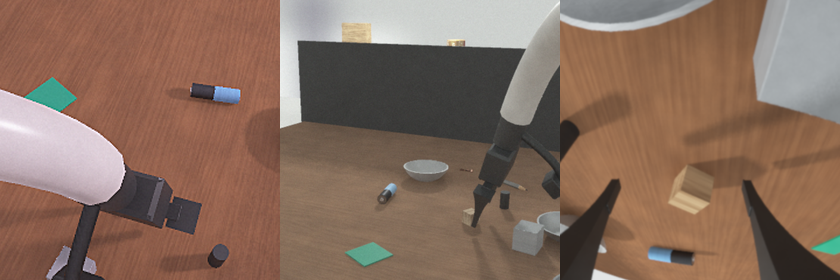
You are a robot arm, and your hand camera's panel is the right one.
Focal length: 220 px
> what's the real distance the block at (692, 190) to the cube at (820, 53)
11.6 cm
> how far the tile at (839, 244) from the battery at (671, 256)
23.4 cm
> camera to the tile at (839, 244) distance pls
21.4 cm
> Work out how far the block at (692, 190) is from the camera's viewpoint.
14.5 cm
